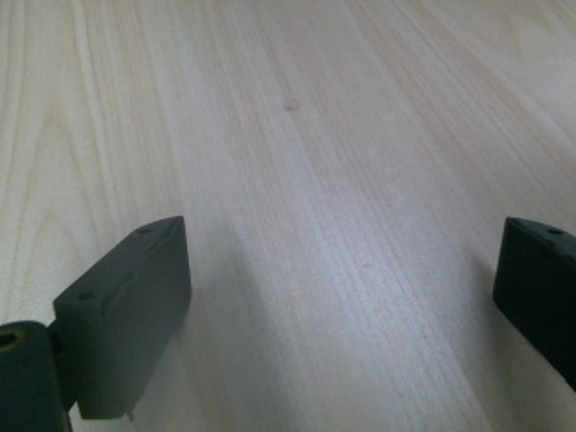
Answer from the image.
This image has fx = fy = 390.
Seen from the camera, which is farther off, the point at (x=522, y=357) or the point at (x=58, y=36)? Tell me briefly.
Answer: the point at (x=58, y=36)
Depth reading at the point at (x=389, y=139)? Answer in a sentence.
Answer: Its depth is about 12.6 cm.
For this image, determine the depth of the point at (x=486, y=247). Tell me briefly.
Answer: Somewhere near 10.6 cm.
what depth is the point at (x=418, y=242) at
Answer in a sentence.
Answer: I'd say 10.8 cm.
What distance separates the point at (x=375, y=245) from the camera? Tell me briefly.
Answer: Somewhere near 10.8 cm.
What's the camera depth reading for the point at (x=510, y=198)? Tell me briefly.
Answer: Maybe 11.3 cm.
